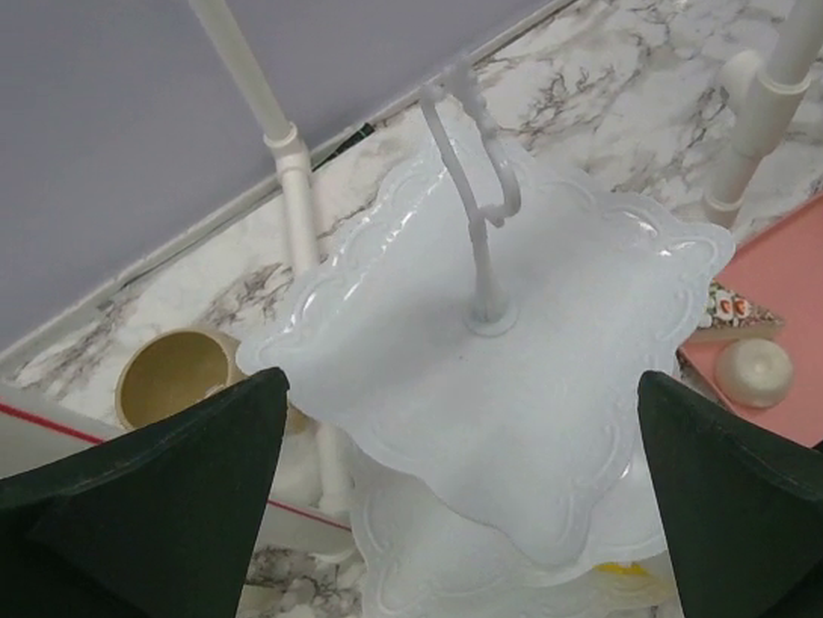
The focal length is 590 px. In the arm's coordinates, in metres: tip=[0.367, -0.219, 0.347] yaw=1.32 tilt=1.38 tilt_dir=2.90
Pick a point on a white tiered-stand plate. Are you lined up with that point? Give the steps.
White tiered-stand plate: pixel (515, 423)
Going straight down, the gripper lands at: (483, 454)
Error right in the image ≈ 0.011 m
Error up in the image ≈ 0.011 m
Image right, in the arm's axes = (cos(yaw), sin(yaw)) = (cos(1.32), sin(1.32)) = (0.248, 0.969)
Image up, in the arm's axes = (-sin(yaw), cos(yaw)) = (-0.969, 0.248)
Move = error right × image right + error up × image up = 0.011 × (0.248, 0.969) + 0.011 × (-0.969, 0.248) = (-0.008, 0.013) m
Goal = tip + move = (0.367, -0.219) + (-0.008, 0.013) = (0.359, -0.206) m
Length of the move = √((-0.008)² + 0.013²) = 0.015 m
Lined up (within 0.02 m)? 0.015 < 0.02, so yes
